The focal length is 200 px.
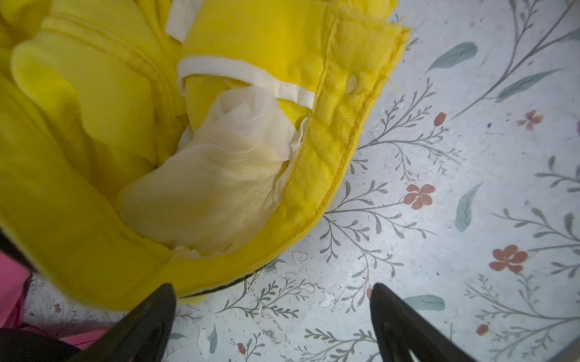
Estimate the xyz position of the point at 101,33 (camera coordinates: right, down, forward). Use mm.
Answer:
(-103, -81, 120)

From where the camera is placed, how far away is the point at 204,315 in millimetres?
203

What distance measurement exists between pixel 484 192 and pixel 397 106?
0.073 m

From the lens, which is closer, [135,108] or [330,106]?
[330,106]

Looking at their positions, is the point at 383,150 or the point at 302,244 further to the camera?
the point at 302,244

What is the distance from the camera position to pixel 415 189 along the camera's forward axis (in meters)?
0.136

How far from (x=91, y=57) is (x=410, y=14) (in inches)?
7.64

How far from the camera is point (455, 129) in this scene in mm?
126

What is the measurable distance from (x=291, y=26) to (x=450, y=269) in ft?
0.575

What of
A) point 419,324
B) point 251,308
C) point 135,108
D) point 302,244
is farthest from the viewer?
point 251,308

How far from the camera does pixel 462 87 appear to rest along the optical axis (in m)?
0.123

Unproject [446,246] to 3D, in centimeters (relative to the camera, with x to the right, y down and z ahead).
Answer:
(11.4, 4.2, 13.5)

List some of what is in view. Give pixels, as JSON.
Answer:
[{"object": "trousers", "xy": [94, 157]}]

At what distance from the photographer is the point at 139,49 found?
0.128 metres

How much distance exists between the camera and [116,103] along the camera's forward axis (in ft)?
0.411

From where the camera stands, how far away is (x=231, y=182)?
12.5 centimetres

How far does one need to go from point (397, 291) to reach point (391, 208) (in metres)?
0.058

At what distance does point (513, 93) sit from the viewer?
0.116 m
